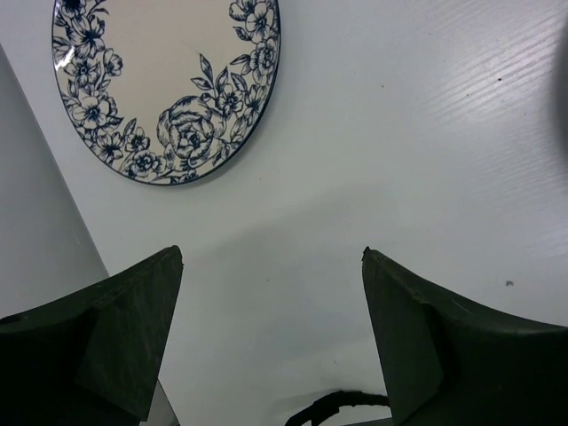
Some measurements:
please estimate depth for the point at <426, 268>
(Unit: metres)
0.258 m

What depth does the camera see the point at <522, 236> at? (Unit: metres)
0.233 m

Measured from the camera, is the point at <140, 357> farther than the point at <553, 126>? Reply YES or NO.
NO

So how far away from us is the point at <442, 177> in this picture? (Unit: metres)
0.243 m

